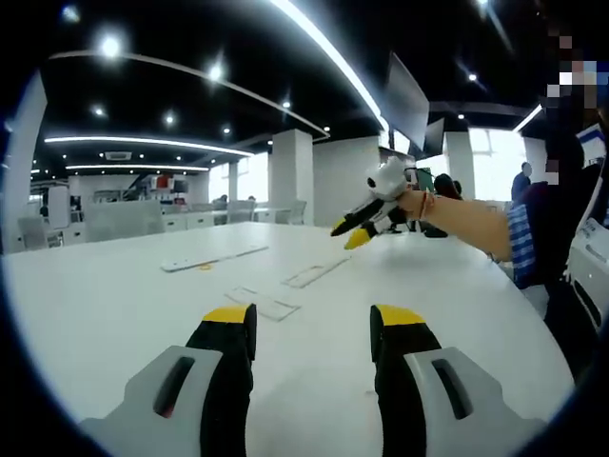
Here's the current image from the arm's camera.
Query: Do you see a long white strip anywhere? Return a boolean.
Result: true
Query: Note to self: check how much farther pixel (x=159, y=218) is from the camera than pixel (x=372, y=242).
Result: 0.298 m
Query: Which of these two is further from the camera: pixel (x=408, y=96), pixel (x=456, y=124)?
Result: pixel (x=456, y=124)
